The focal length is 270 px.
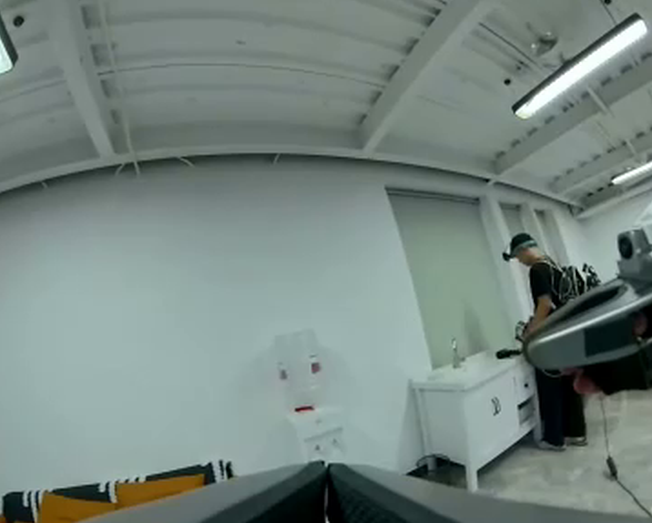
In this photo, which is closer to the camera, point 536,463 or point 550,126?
point 536,463

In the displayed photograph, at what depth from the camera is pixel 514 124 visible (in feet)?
8.442

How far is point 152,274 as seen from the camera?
1.655 m

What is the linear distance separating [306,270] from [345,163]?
1143 millimetres

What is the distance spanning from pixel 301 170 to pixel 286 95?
60.9 cm

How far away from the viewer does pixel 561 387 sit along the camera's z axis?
161.1cm

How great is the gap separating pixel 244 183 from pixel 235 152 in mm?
243

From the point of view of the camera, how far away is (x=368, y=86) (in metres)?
1.994

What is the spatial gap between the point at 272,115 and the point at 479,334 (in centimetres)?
279.2

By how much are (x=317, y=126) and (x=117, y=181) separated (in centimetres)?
161.5

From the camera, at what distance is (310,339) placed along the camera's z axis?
5.205 ft

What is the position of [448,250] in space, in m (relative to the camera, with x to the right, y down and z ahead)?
(1.301, -0.150, 2.833)

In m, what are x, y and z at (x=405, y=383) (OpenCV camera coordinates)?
(0.634, 0.942, 1.965)

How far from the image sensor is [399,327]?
2.128 metres

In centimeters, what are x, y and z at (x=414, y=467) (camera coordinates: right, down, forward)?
(72.4, 160.5, 172.9)

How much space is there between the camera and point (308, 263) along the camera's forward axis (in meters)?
2.052

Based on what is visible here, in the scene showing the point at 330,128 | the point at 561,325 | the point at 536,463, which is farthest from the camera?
the point at 330,128

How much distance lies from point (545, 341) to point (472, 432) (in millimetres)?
1915

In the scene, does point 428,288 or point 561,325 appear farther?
point 428,288

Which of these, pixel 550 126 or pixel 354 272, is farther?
pixel 550 126

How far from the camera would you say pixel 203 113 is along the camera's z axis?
187.5 centimetres

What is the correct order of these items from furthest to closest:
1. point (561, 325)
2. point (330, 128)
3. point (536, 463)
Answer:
point (330, 128) → point (536, 463) → point (561, 325)

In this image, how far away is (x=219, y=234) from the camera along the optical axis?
190.7 centimetres
